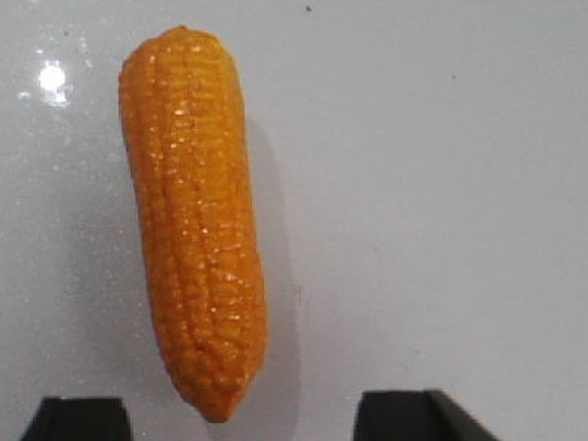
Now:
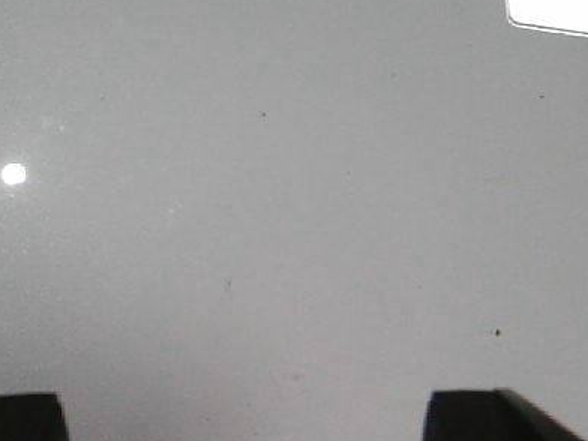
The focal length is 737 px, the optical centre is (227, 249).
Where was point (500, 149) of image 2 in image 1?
out of view
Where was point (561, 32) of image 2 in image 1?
out of view
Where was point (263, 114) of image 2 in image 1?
[307, 8]
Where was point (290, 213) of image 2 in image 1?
[373, 159]
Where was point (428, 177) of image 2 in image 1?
[578, 56]
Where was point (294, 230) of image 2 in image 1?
[384, 184]
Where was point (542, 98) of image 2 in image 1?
out of view
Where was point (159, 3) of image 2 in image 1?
out of view
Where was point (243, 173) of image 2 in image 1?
[293, 109]
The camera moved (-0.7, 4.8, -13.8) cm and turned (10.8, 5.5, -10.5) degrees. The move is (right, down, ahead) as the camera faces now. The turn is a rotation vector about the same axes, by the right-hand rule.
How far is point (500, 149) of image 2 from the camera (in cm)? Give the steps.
In image 1: out of view, so can't triangulate
Depth by eye ≈ 45.9 cm
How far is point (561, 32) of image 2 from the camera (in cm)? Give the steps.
In image 1: out of view, so can't triangulate
Depth by eye ≈ 50.9 cm
